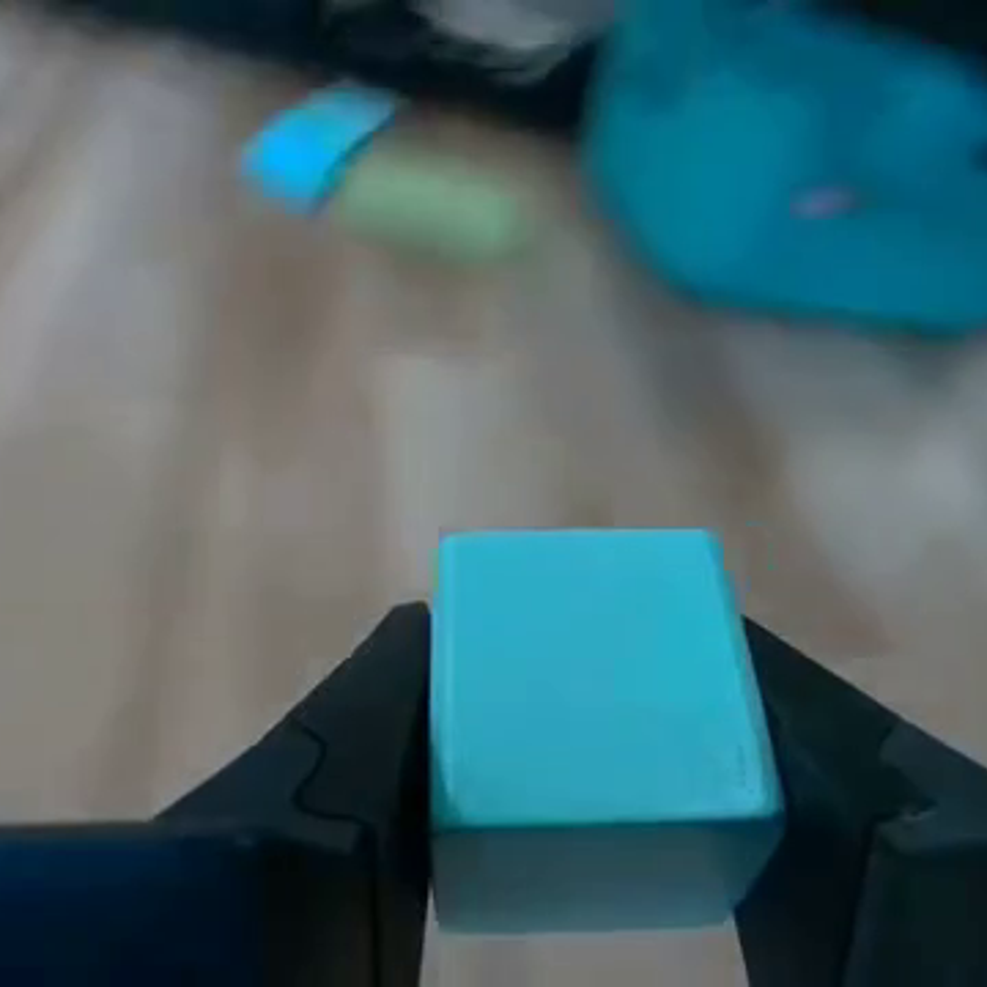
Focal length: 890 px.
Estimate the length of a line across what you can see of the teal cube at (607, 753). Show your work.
True size ~ 3.8 cm
Opposite edges: (607, 533), (607, 928)
Size in pixels = 928 - 533 = 395 px
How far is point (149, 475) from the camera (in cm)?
19.5
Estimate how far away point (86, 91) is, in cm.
31.3
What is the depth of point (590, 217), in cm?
36.5
